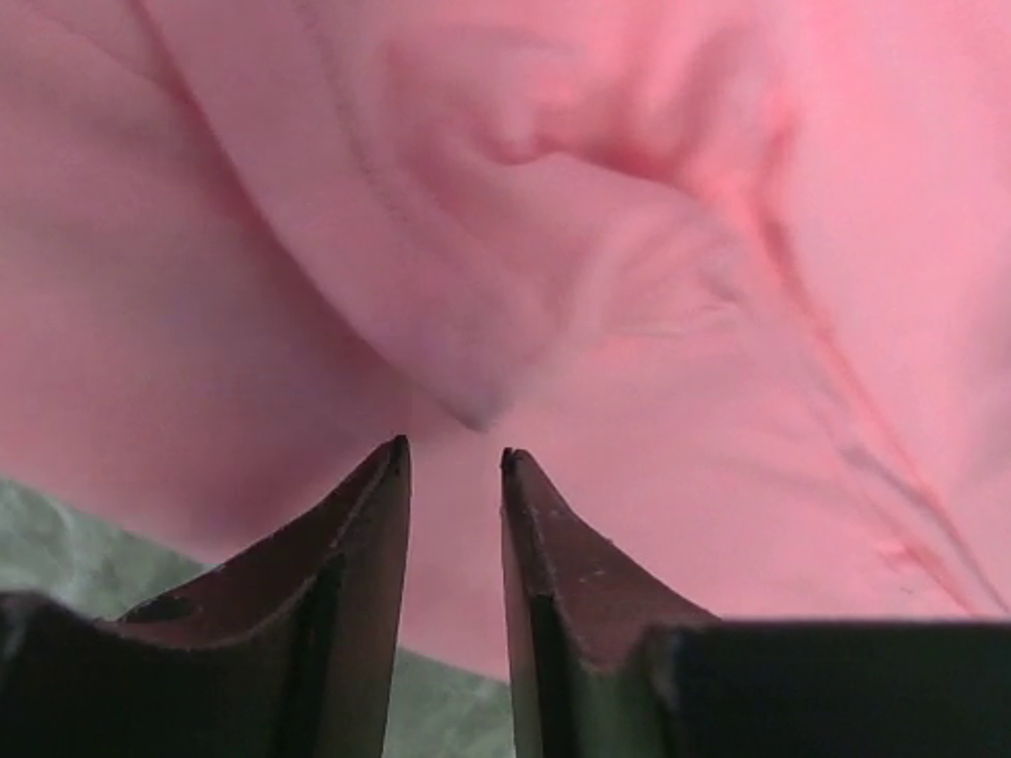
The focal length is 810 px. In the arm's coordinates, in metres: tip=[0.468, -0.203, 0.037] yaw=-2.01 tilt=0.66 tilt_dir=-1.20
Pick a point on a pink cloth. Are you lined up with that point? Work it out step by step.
Pink cloth: at (688, 183)
Spot straight below the gripper: (413, 422)
Offset right in the picture ≈ 0.064 m
Offset up in the picture ≈ 0.043 m
Picture right, in the arm's axes = (cos(yaw), sin(yaw)) = (cos(-2.01), sin(-2.01)) = (-0.425, -0.905)
Picture up, in the arm's axes = (-sin(yaw), cos(yaw)) = (0.905, -0.425)
Move = offset right · picture right + offset up · picture up = 0.064 · (-0.425, -0.905) + 0.043 · (0.905, -0.425) = (0.012, -0.076) m
New position = tip + move = (0.468, -0.203) + (0.012, -0.076) = (0.480, -0.279) m
Distance to move = √(0.012² + (-0.076)²) = 0.077 m
Lined up (within 0.02 m)? 0.077 ≥ 0.02, so no
